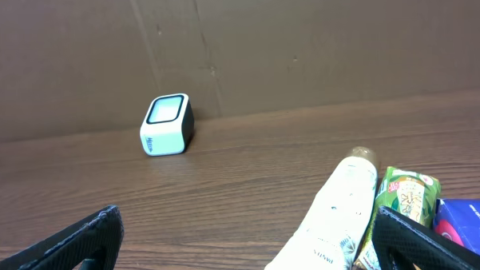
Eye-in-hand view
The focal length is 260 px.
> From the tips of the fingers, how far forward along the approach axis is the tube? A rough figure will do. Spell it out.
Thirteen centimetres.
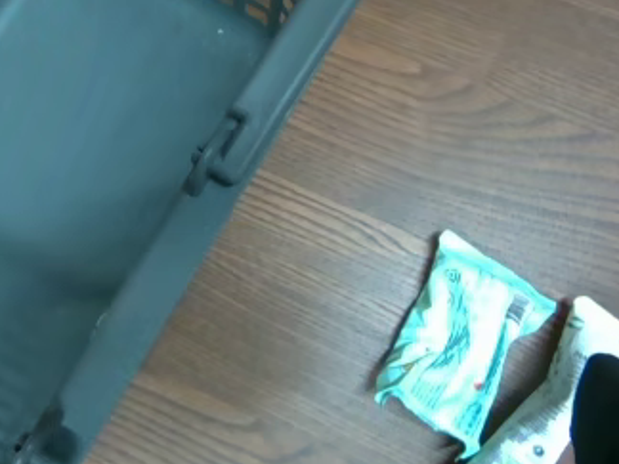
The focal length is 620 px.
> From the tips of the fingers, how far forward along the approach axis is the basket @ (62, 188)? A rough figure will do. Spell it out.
Thirty-three centimetres.
